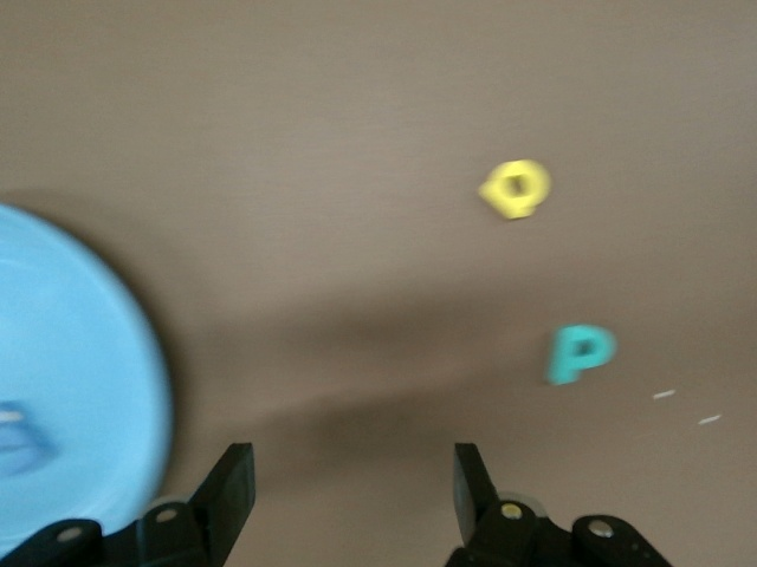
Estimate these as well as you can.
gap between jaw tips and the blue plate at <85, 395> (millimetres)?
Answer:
153 millimetres
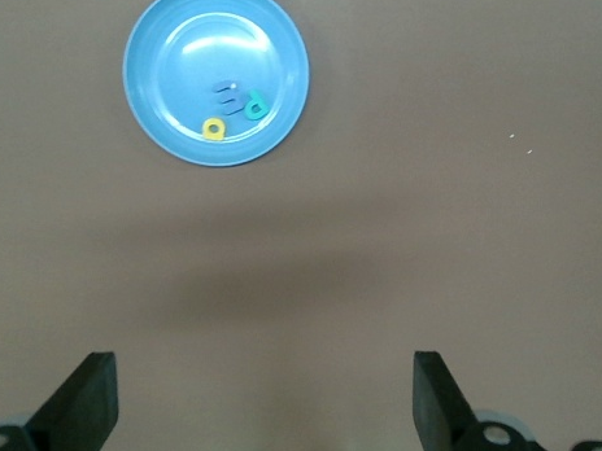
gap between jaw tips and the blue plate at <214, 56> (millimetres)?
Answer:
446 millimetres
